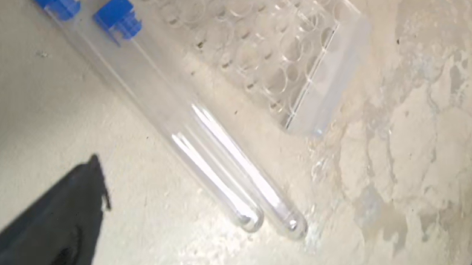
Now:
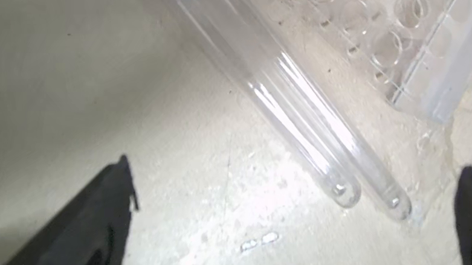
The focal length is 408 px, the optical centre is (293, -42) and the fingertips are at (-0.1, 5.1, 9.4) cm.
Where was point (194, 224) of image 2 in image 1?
out of view
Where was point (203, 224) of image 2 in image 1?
[120, 264]
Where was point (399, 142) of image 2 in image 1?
[297, 171]
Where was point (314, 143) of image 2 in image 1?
[223, 178]
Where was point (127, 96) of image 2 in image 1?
[49, 149]
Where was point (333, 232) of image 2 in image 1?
[241, 259]
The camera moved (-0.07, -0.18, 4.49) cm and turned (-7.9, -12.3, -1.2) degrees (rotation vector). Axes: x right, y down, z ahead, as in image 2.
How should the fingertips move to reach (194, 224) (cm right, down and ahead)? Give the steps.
Same point in image 1: out of view, so can't triangulate
Depth by eye: about 16.8 cm
Right of the camera: about -4.1 cm
Down from the camera: about 10.3 cm
Offset = (right, down, depth) - fingertips = (-4.1, 10.3, 16.8) - (-0.1, 5.1, 9.4) = (-4.0, 5.2, 7.4) cm
If I closed now, would that point be between the fingertips? no
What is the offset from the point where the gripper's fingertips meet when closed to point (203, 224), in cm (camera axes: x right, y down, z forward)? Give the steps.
Same point in image 1: (120, 264)
Lens distortion: small
With the camera's turn undone = (120, 264) rotated by (7.9, 12.3, 1.2) degrees = (221, 167)
Parallax in y = 167 - 224 = -57 px
Pixels from centre = 167 - (-42) = 209 px
Depth = (focal length * move down - pixels from centre * move ahead) / parallax = (408 * (-0.18) - 209 * 4.49) / (-57) = (-73.44 - 938.41) / (-57) = -1011.85 / (-57) = 17.8 cm
Right of the camera: about -3.9 cm
Down from the camera: about 11.0 cm
Offset = (right, down, depth) - fingertips = (-3.9, 11.0, 17.8) - (-0.1, 5.1, 9.4) = (-3.8, 5.9, 8.4) cm
If I closed now, would that point be between the fingertips? no
